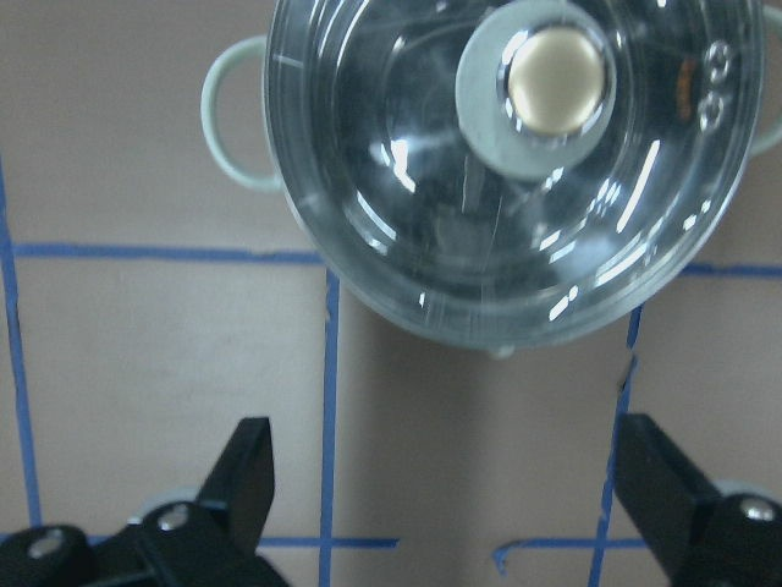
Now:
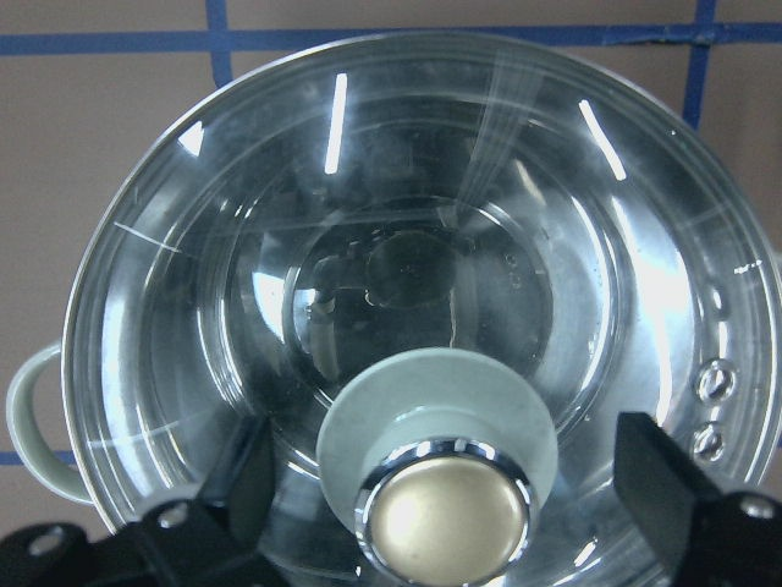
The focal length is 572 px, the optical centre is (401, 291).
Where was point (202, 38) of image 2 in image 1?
out of view
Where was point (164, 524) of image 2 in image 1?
on the gripper
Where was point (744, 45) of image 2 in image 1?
out of view
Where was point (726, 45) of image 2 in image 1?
out of view
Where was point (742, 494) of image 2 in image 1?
on the gripper
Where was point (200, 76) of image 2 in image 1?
out of view
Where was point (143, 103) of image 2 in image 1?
out of view
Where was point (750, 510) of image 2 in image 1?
on the gripper
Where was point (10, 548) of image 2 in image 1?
on the gripper
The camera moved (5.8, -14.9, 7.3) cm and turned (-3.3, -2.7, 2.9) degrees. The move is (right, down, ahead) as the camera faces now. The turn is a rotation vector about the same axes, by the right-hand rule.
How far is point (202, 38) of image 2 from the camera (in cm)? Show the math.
In image 1: out of view, so can't triangulate
Estimated depth ~ 28.0 cm
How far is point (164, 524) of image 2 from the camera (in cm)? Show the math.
In image 1: it moves with the camera, so can't triangulate
Estimated depth ~ 9.6 cm
